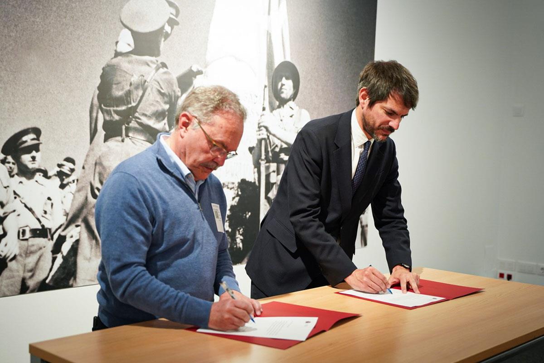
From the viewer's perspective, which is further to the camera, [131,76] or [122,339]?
[131,76]

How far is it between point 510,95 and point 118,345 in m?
6.06

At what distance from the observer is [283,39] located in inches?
157

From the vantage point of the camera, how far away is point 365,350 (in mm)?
1574

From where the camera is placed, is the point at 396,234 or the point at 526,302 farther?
the point at 396,234

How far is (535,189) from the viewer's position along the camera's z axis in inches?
249

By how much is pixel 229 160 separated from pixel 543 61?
428cm

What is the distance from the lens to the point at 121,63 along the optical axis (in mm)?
3004

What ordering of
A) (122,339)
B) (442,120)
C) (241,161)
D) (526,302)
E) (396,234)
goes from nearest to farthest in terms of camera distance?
(122,339)
(526,302)
(396,234)
(241,161)
(442,120)

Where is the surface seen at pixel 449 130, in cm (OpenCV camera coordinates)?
(180, -51, 589)

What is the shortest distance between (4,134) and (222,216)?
1201 mm

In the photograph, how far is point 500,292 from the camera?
2416 mm

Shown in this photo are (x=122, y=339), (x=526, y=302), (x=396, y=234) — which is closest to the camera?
(x=122, y=339)

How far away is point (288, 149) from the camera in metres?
4.05

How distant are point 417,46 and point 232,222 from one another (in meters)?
2.73

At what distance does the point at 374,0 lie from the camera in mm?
4672

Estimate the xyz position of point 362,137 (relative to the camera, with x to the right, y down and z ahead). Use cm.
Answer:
(39, -19, 249)

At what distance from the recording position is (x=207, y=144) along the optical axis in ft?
5.83

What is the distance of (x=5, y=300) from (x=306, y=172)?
1.51 meters

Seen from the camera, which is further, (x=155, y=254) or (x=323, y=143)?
(x=323, y=143)

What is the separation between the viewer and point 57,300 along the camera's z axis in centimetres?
288

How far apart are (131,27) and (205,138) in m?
1.53

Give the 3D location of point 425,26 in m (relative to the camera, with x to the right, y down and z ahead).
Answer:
(1.43, -1.45, 5.42)
